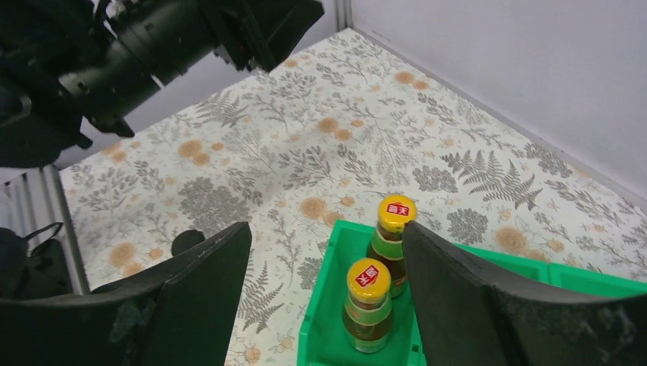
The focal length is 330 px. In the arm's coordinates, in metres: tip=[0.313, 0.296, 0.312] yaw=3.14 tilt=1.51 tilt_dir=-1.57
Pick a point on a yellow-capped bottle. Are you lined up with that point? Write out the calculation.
Yellow-capped bottle: at (367, 316)
Going straight down, the gripper lands at: (350, 337)
Error right in the image ≈ 0.017 m
Error up in the image ≈ 0.003 m
Image right, in the arm's axes = (cos(yaw), sin(yaw)) = (cos(3.14), sin(3.14)) = (-1.000, 0.002)
Image up, in the arm's axes = (-sin(yaw), cos(yaw)) = (-0.002, -1.000)
Move = error right × image right + error up × image up = 0.017 × (-1.000, 0.002) + 0.003 × (-0.002, -1.000) = (-0.017, -0.003) m
Goal = tip + move = (0.313, 0.296) + (-0.017, -0.003) = (0.296, 0.293) m
Length of the move = √((-0.017)² + (-0.003)²) = 0.017 m
Lined up (within 0.02 m)? 0.017 < 0.02, so yes
